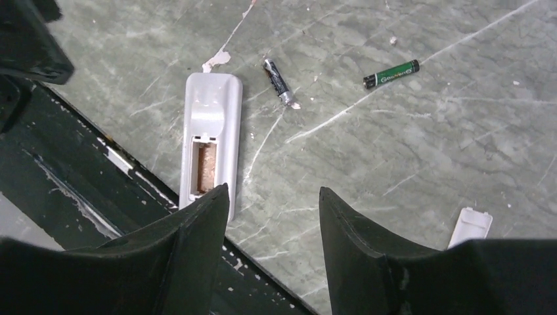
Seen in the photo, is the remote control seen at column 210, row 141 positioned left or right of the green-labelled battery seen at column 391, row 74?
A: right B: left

B: left

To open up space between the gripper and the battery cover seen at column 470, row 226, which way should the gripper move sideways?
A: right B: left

B: left

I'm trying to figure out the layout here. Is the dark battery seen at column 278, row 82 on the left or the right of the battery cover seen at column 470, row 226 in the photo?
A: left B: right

A: left

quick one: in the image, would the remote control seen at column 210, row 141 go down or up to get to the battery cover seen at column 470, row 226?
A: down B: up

A: down

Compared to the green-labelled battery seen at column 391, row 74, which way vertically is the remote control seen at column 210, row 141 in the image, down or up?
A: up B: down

B: down

